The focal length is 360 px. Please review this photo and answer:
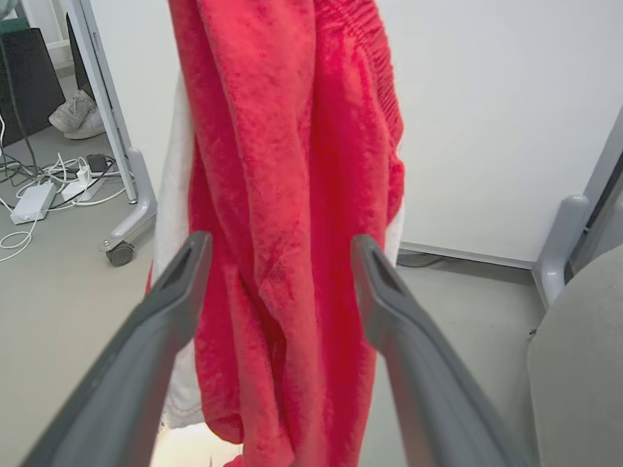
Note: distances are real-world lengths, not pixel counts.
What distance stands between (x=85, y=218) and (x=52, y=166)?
471 millimetres

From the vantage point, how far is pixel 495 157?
63.2cm

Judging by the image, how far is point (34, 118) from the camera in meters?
1.613

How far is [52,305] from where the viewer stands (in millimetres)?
745

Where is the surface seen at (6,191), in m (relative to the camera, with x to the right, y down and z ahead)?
(-1.104, -0.152, 1.160)

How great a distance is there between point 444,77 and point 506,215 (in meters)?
0.290

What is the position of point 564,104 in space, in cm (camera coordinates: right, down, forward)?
(39.2, -20.0, 55.6)

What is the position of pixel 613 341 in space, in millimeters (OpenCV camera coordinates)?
(281, 100, 336)

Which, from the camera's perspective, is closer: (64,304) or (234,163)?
(234,163)

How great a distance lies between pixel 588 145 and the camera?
581 millimetres

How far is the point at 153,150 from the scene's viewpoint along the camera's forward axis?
0.839m

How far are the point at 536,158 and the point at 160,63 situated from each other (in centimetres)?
73.5

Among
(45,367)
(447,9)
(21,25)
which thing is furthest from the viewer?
(21,25)

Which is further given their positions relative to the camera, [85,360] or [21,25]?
[21,25]

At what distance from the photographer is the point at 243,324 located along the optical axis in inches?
5.11

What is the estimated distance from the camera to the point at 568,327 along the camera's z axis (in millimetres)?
419

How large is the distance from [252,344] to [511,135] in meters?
0.626

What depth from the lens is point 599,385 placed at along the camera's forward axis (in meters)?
0.333

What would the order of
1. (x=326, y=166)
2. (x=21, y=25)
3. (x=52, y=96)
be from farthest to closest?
(x=52, y=96)
(x=21, y=25)
(x=326, y=166)

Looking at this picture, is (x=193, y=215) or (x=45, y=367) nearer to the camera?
(x=193, y=215)

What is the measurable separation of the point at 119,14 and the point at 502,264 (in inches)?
36.83

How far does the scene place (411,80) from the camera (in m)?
0.594

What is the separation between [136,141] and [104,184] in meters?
0.475
